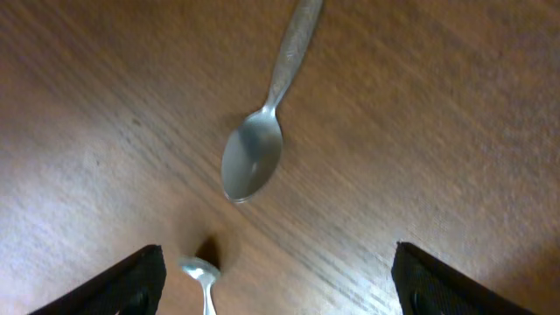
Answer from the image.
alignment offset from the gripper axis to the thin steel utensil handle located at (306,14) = Right by 0 inches, then up by 3 inches.
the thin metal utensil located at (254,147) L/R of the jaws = Left.
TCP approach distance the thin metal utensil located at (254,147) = 3 inches.
